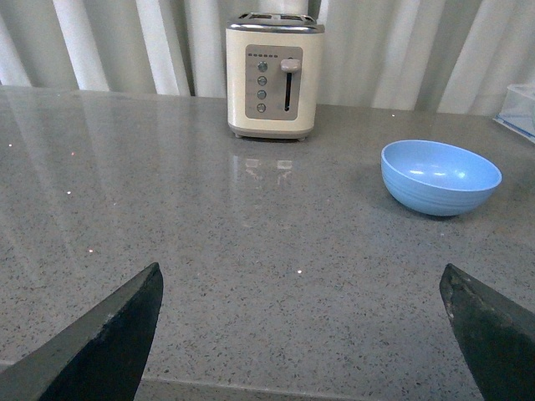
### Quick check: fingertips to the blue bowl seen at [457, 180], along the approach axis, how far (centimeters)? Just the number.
32.0

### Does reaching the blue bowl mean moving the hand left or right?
right

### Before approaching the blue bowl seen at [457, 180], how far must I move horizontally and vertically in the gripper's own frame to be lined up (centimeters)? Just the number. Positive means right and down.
24.4, 12.1

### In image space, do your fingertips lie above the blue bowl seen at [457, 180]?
no

